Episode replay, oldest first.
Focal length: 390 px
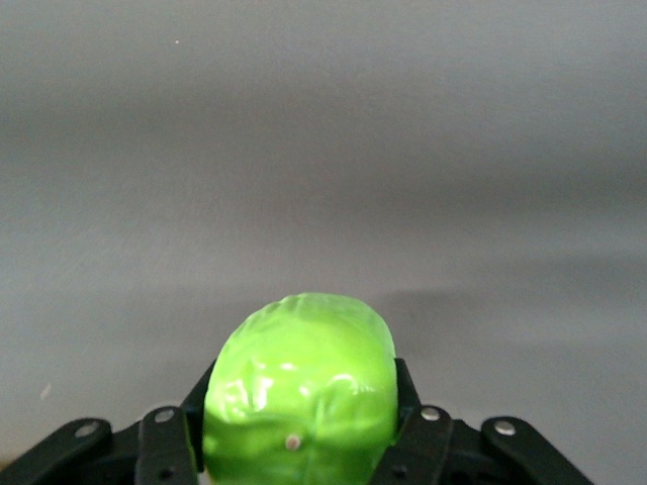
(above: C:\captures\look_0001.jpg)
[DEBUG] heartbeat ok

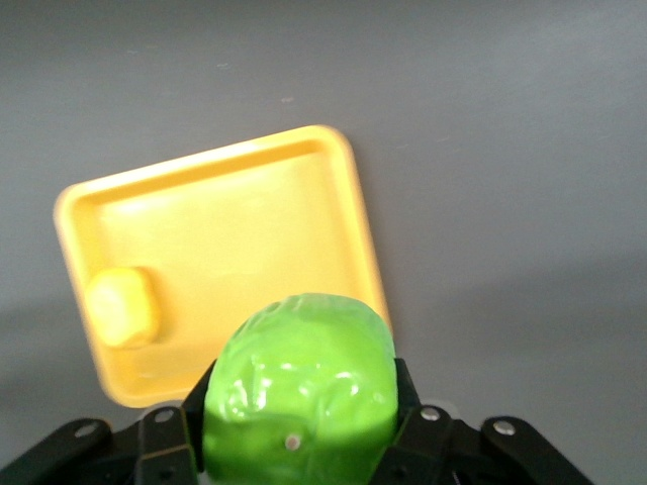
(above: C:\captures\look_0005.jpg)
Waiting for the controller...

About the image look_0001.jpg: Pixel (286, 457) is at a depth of 4.0in.
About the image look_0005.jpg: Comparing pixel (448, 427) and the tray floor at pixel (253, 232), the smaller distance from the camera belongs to pixel (448, 427).
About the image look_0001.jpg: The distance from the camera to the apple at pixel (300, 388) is 4.0in.
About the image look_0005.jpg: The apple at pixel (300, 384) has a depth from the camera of 4.1in.
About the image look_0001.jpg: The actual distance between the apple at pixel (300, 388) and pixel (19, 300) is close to 10.2in.
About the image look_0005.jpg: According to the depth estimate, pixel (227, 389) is 4.4in from the camera.
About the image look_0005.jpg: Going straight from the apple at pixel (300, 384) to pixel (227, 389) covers 0.9in.
